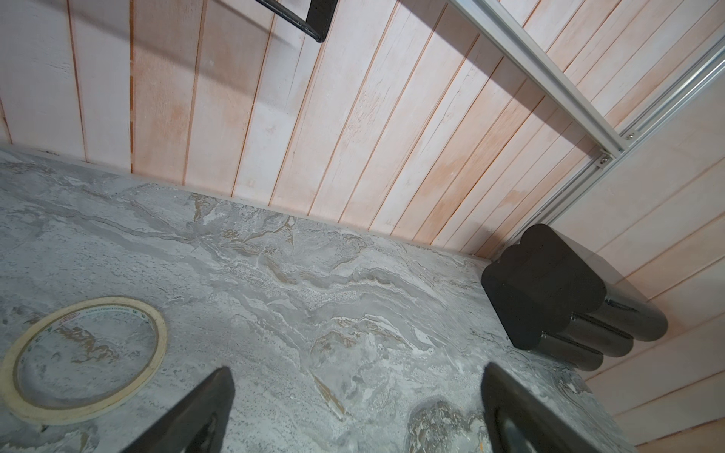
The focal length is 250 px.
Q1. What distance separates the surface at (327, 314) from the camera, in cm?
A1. 33.9 centimeters

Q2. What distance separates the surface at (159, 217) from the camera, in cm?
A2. 32.0 centimeters

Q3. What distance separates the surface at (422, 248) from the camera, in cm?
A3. 58.0 centimeters

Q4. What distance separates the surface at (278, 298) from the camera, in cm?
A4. 32.1 centimeters

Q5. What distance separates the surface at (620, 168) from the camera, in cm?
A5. 59.2 centimeters

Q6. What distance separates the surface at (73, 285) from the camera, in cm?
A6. 23.2 centimeters

